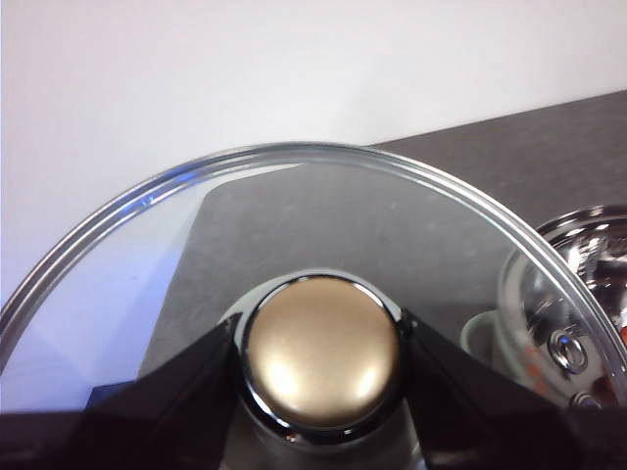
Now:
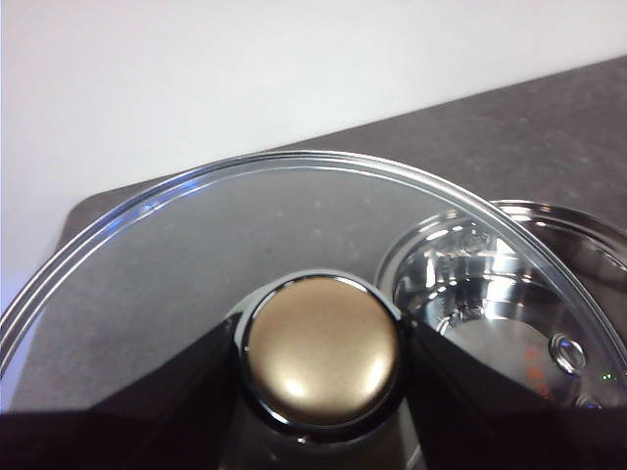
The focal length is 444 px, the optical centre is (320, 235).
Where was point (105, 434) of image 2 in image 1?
on the gripper
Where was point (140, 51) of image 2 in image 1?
[279, 42]
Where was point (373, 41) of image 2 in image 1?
[510, 32]
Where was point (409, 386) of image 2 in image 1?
on the gripper
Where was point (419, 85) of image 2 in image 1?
[556, 79]
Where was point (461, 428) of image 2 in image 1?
on the gripper
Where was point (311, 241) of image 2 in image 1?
[425, 233]
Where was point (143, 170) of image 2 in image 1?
hidden
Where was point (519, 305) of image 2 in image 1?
out of view
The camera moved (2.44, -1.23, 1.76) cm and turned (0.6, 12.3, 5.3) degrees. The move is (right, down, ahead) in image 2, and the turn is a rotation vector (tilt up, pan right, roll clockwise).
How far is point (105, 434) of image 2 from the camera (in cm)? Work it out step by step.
In image 1: it moves with the camera, so can't triangulate
Depth by eye: about 6.1 cm
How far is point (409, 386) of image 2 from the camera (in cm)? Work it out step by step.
In image 1: it moves with the camera, so can't triangulate
Depth by eye: about 11.3 cm
